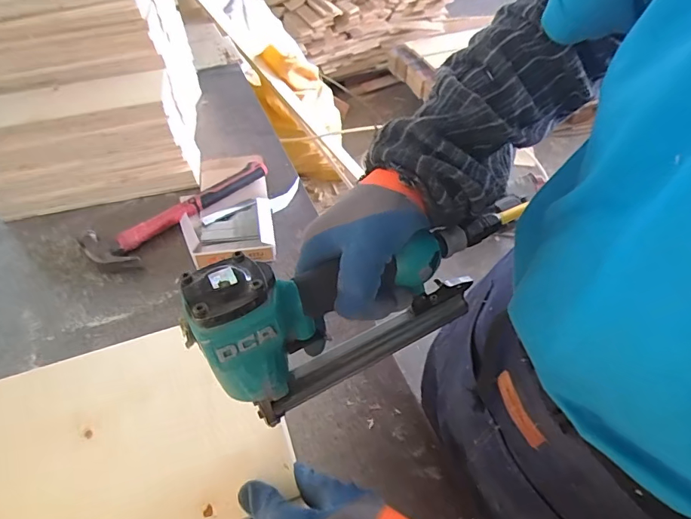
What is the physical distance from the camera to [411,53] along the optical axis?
2.352 m

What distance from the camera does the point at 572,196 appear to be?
1.002ft

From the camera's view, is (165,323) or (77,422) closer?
(77,422)

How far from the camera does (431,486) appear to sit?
1.569 ft

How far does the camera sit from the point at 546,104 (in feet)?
1.228

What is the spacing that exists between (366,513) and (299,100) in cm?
156.9

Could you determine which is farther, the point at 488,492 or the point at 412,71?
the point at 412,71

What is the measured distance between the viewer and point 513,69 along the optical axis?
0.352 metres

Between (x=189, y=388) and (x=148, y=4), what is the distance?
2.417 feet

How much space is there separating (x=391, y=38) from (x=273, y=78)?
127.0 cm

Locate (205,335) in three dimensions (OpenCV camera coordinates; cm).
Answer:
(-8.6, 4.7, 27.1)

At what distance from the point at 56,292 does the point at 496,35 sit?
2.218 feet

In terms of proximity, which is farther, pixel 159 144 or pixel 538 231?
pixel 159 144

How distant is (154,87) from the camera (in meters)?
0.835

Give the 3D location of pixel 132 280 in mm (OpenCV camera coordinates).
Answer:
(-321, 31, 663)

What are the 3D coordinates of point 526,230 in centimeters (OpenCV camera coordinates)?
(15.1, -2.4, 36.9)

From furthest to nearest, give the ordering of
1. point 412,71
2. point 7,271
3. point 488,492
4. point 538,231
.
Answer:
point 412,71 > point 7,271 > point 488,492 > point 538,231

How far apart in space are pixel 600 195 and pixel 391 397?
0.361 metres

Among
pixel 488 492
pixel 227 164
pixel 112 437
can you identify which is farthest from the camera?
pixel 227 164

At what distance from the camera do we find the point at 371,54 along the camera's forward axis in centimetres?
250.4

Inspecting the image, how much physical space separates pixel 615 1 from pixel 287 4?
265.9 centimetres

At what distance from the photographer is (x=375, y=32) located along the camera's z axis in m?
2.479

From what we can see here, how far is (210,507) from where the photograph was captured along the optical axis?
1.157 feet
